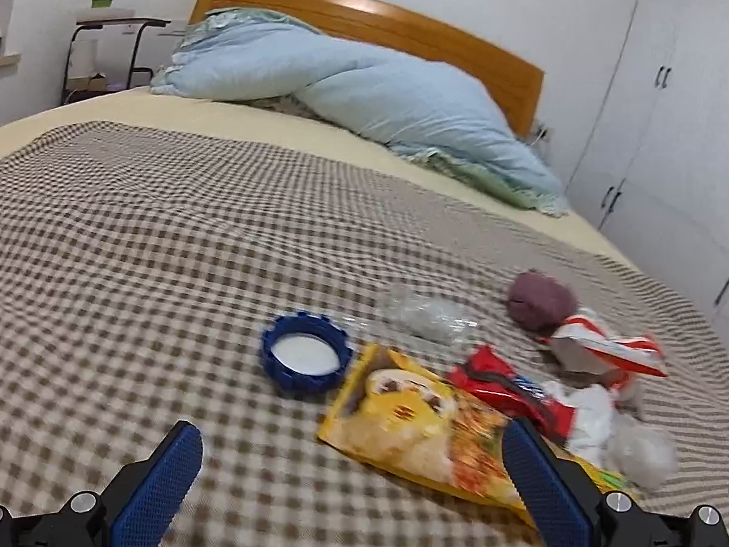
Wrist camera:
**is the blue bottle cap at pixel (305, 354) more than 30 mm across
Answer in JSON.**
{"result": true}

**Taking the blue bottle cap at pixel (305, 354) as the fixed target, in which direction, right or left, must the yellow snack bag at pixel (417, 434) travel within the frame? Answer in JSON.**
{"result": "left"}

